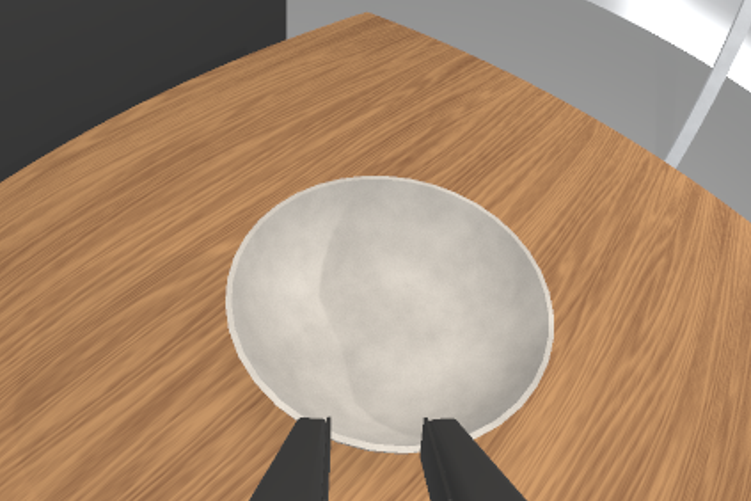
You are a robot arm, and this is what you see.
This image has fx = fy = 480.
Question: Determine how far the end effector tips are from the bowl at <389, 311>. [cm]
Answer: 16.7cm.

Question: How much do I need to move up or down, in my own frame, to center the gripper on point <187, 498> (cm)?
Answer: Down: 8.9cm.

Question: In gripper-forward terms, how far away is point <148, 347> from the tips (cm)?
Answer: 13.7cm.

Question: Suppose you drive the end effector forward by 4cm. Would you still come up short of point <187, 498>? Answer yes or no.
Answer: Yes.

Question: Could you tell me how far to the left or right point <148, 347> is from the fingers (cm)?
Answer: Left: 12.4cm.

